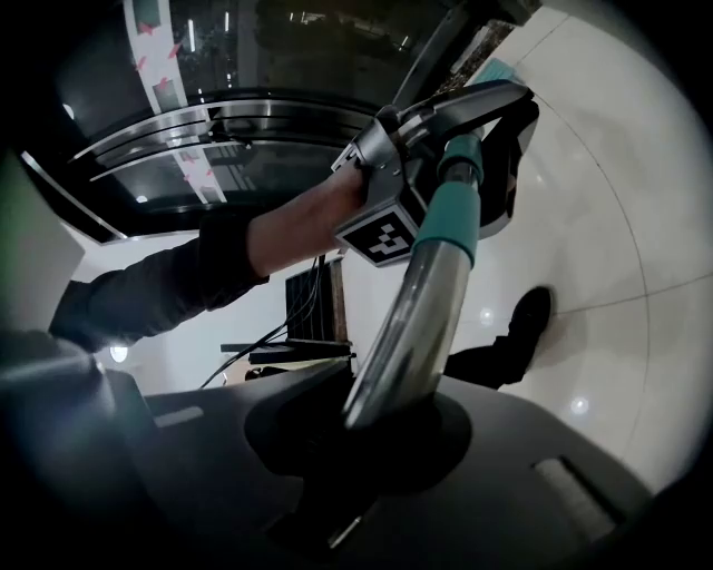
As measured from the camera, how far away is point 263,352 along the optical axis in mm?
2046

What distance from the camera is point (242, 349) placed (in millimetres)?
2761

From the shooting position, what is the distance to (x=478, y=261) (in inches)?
21.80
